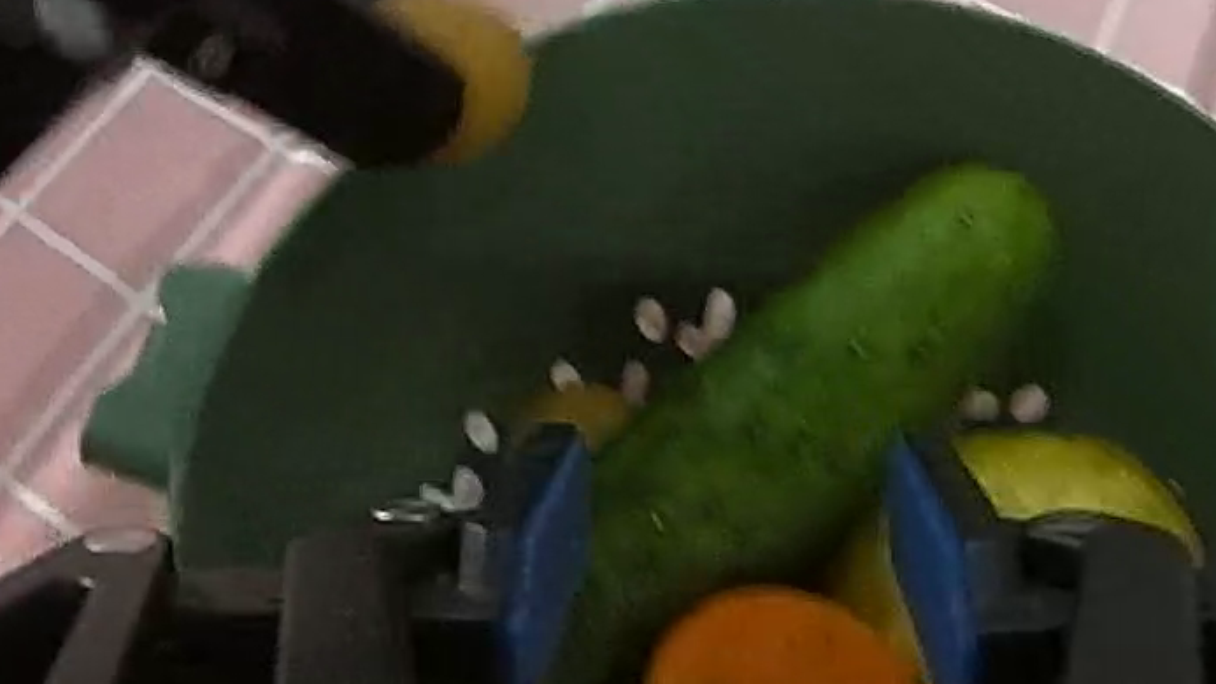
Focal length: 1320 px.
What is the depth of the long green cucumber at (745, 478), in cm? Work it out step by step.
Physical size ~ 3.6 cm
Edge pixels: (667, 383), (813, 560)
Size in pixels = sqrt((813 - 667)**2 + (560 - 383)**2) = 229 px
Depth = focal length * physical size / size in pixels = 1320 * 3.6 / 229 = 20.8 cm
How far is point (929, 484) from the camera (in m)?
0.129
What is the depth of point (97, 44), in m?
0.093
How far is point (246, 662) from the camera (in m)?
0.092
